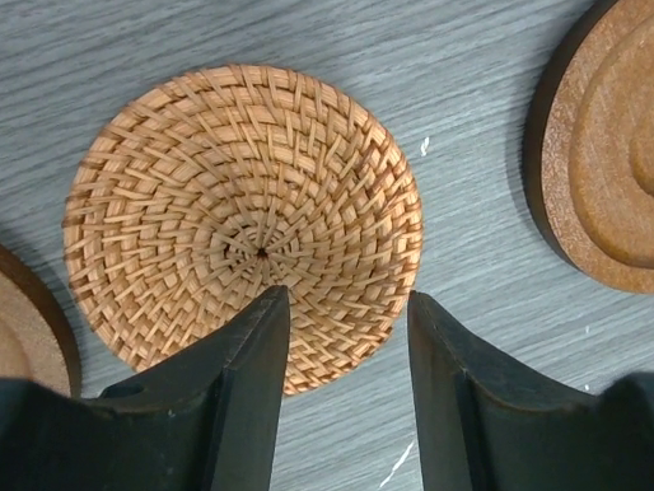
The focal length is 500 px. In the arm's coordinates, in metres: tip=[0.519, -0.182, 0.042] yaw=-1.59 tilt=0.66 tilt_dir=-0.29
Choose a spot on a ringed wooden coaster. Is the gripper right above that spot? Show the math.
Ringed wooden coaster: at (643, 138)
Going straight down, the gripper lands at: (340, 286)
Gap right in the image ≈ 0.102 m
Gap up in the image ≈ 0.047 m
Image right, in the arm's axes = (cos(yaw), sin(yaw)) = (cos(-1.59), sin(-1.59)) = (-0.019, -1.000)
Image up, in the arm's axes = (-sin(yaw), cos(yaw)) = (1.000, -0.019)
Move = gap right × image right + gap up × image up = 0.102 × (-0.019, -1.000) + 0.047 × (1.000, -0.019) = (0.045, -0.103) m
Target = tip + move = (0.519, -0.182) + (0.045, -0.103) = (0.564, -0.285) m
Length of the move = √(0.045² + (-0.103)²) = 0.112 m
Lined up (within 0.02 m)? 0.112 ≥ 0.02, so no
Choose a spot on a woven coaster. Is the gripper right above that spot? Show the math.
Woven coaster: at (242, 181)
Going straight down, the gripper lands at: (340, 286)
Gap right in the image ≈ -0.029 m
Gap up in the image ≈ 0.034 m
Image right, in the arm's axes = (cos(yaw), sin(yaw)) = (cos(-1.59), sin(-1.59)) = (-0.019, -1.000)
Image up, in the arm's axes = (-sin(yaw), cos(yaw)) = (1.000, -0.019)
Move = gap right × image right + gap up × image up = -0.029 × (-0.019, -1.000) + 0.034 × (1.000, -0.019) = (0.035, 0.028) m
Target = tip + move = (0.519, -0.182) + (0.035, 0.028) = (0.554, -0.154) m
Length of the move = √(0.035² + 0.028²) = 0.045 m
Lined up (within 0.02 m)? 0.045 ≥ 0.02, so no
